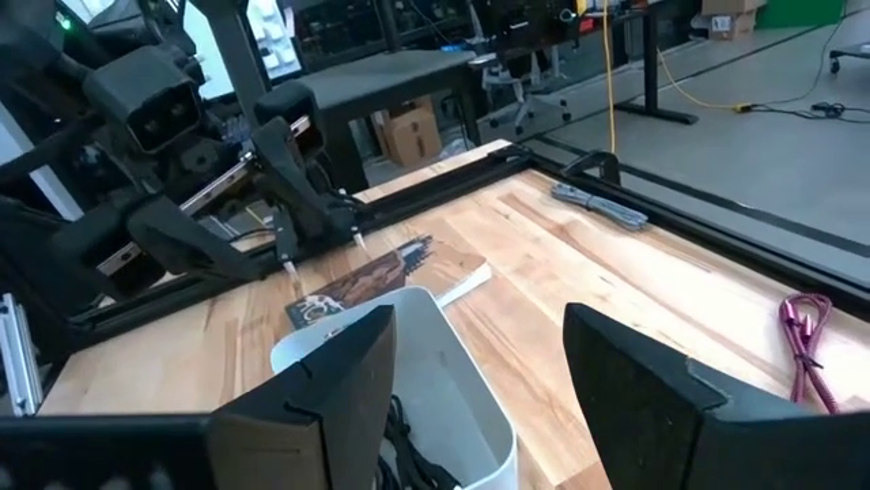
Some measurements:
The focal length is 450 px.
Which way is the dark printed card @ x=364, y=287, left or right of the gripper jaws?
left
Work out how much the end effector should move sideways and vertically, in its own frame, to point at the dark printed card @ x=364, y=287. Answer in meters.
Move 0.11 meters to the left and 0.18 meters down.
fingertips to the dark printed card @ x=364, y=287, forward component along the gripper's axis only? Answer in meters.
I'd say 0.39 meters.
